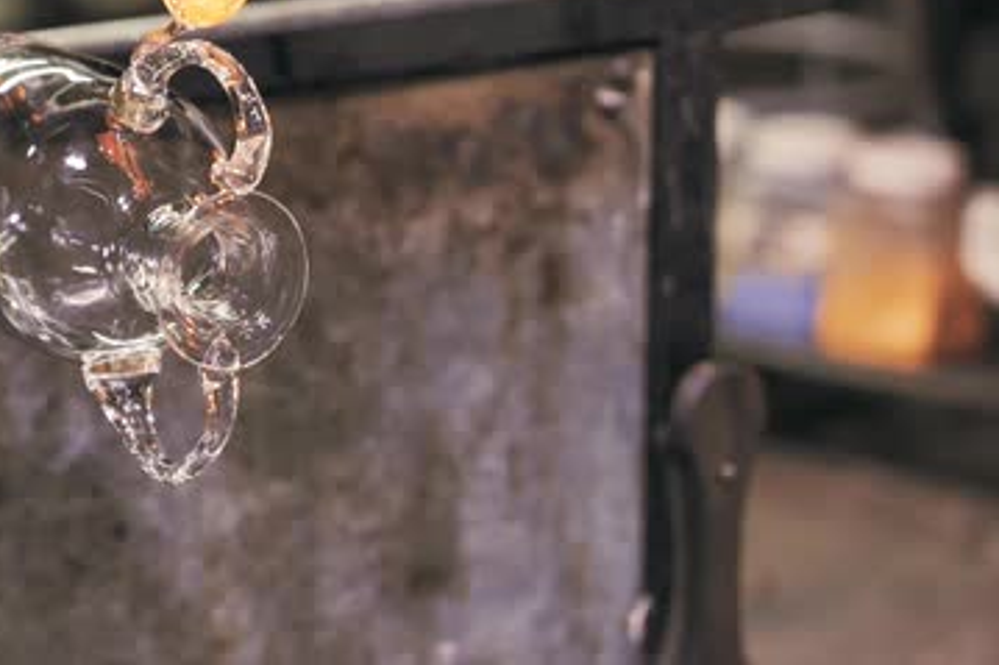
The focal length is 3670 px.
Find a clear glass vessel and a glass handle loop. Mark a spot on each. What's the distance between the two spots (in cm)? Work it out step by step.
Clear glass vessel: pixel (84, 210), depth ≈ 160.3 cm
Glass handle loop: pixel (235, 82), depth ≈ 157.6 cm
Offset across the image ≈ 8.5 cm
Depth offset = 160.3 − 157.6 = 2.7 cm
Distance = √(offset across the image² + depth offset²) = √(8.5² + 2.7²) = 8.9 cm
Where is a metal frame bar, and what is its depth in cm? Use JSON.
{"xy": [677, 279], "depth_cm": 203.4}
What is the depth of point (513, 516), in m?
1.994
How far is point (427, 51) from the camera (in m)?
1.909
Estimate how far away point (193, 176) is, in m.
1.608
